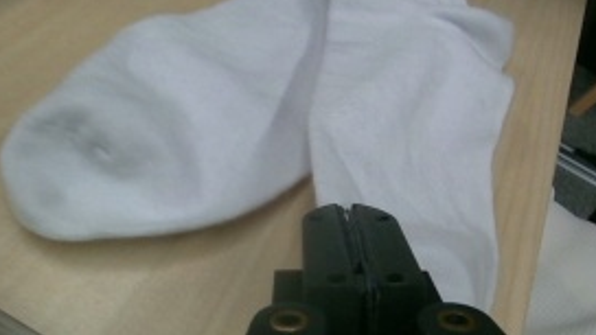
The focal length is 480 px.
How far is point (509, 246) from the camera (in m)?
0.171
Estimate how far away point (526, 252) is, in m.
0.172
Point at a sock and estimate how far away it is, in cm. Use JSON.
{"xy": [158, 145], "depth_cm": 13.8}
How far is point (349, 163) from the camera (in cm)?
14.8
